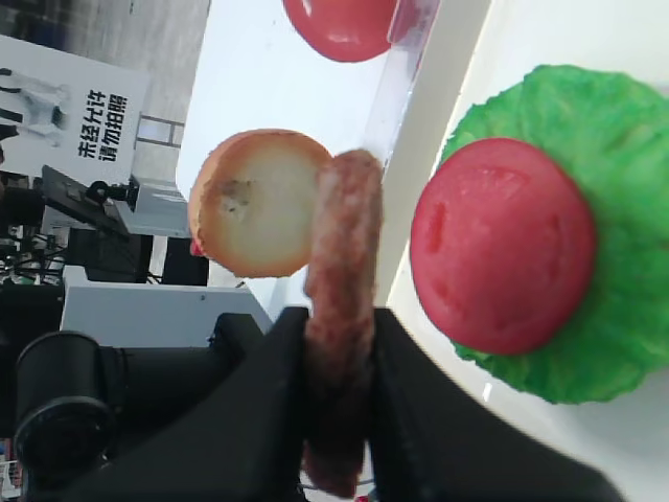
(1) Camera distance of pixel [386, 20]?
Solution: Approximately 27.2 centimetres
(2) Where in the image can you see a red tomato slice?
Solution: [502, 246]
